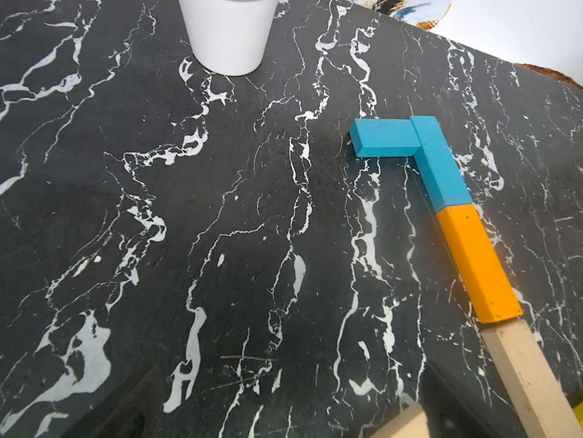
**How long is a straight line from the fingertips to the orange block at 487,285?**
7.0 in

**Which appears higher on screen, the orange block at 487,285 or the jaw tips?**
the orange block at 487,285

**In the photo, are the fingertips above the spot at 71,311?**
no

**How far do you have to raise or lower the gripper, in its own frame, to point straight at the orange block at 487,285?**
1.5 in down

